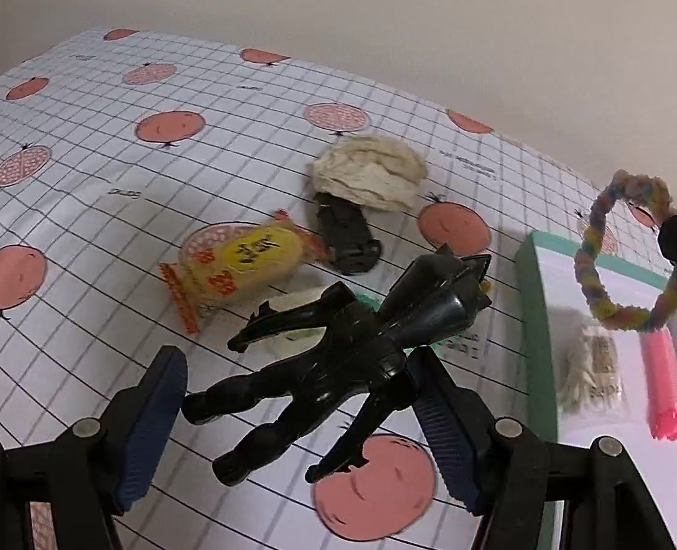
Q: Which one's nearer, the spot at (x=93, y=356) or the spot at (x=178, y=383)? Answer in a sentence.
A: The spot at (x=178, y=383) is closer.
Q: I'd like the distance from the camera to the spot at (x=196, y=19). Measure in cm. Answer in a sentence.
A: It's about 48.8 centimeters away.
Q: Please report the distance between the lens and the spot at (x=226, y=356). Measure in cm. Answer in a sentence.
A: It's 21.5 centimeters away.
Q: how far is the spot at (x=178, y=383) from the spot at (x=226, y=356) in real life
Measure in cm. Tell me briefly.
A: Approximately 11.8 centimeters.
